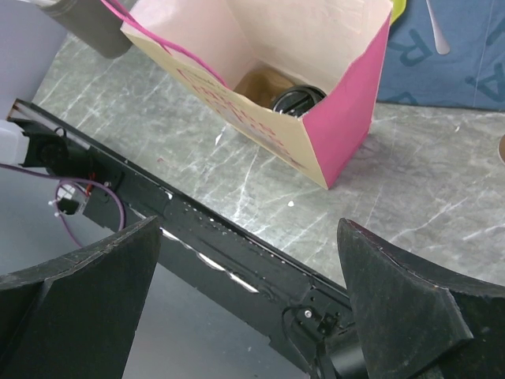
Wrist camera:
For the fingertips to be even with the pink-and-cream paper bag at pixel (x=339, y=118), the arm must advance 0.155 m.
To line up with the takeout coffee at pixel (x=298, y=100), the gripper must shift right.
The takeout coffee at pixel (x=298, y=100) lies ahead of the gripper tips, along the gripper axis, by 0.250 m.
Compared with the jaws, the pink-and-cream paper bag at pixel (x=339, y=118) is off to the right.
